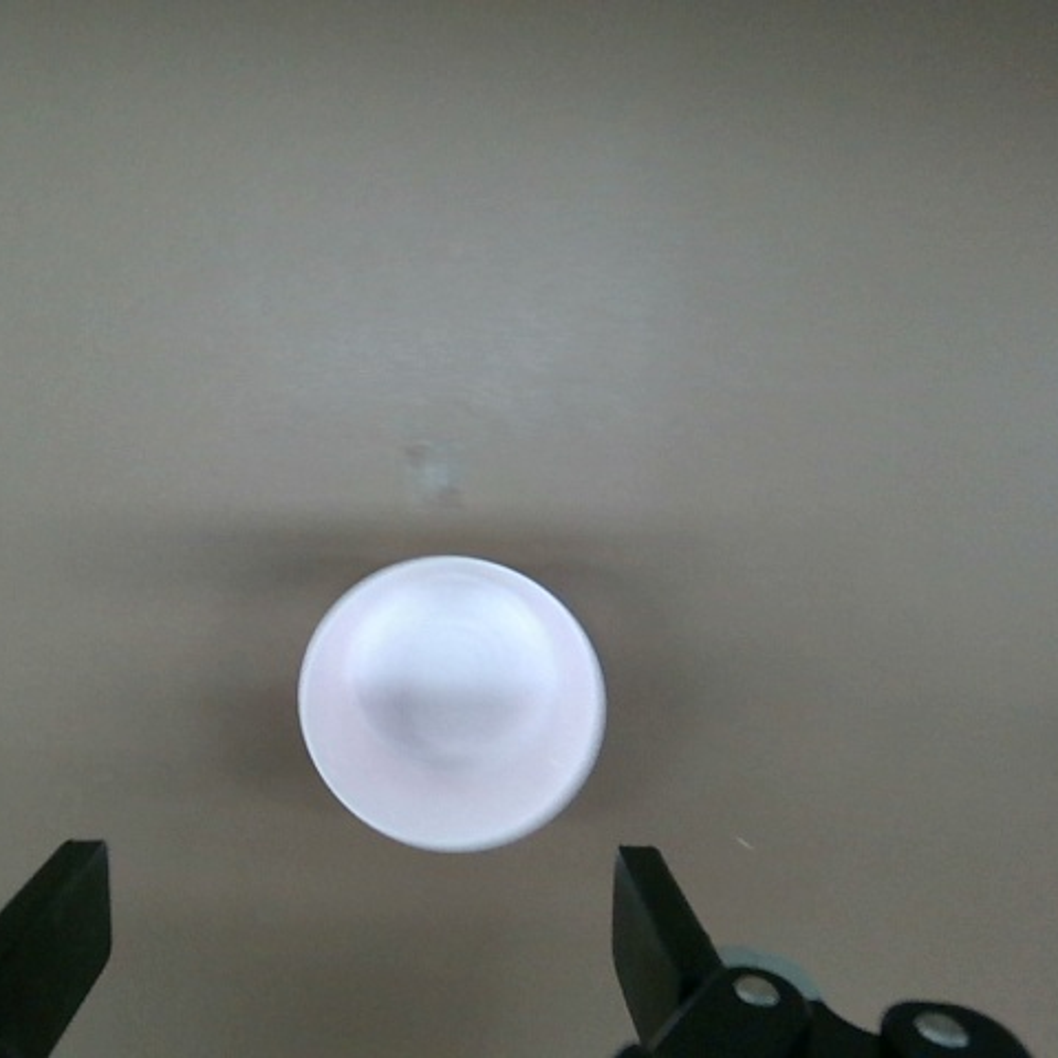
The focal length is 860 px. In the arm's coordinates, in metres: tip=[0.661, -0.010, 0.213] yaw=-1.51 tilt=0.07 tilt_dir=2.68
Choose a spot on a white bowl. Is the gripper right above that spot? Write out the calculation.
White bowl: pixel (448, 677)
Going straight down, the gripper lands at: (412, 605)
Offset right in the image ≈ 0.015 m
Offset up in the image ≈ -0.034 m
Image right, in the arm's axes = (cos(yaw), sin(yaw)) = (cos(-1.51), sin(-1.51)) = (0.061, -0.998)
Image up, in the arm's axes = (-sin(yaw), cos(yaw)) = (0.998, 0.061)
Move = offset right × image right + offset up × image up = 0.015 × (0.061, -0.998) + (-0.034) × (0.998, 0.061) = (-0.033, -0.017) m
New position = tip + move = (0.661, -0.010) + (-0.033, -0.017) = (0.628, -0.027) m
Length of the move = √((-0.033)² + (-0.017)²) = 0.037 m
Lined up (within 0.02 m)? 0.037 ≥ 0.02, so no
